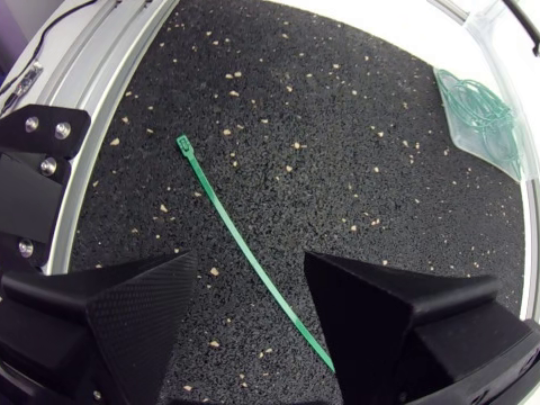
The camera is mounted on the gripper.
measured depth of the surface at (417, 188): 222 millimetres
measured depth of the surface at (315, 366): 167 millimetres
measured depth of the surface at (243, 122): 199 millimetres
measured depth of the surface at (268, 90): 211 millimetres
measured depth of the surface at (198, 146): 187 millimetres
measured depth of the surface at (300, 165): 200 millimetres
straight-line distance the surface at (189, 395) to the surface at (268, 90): 259 millimetres
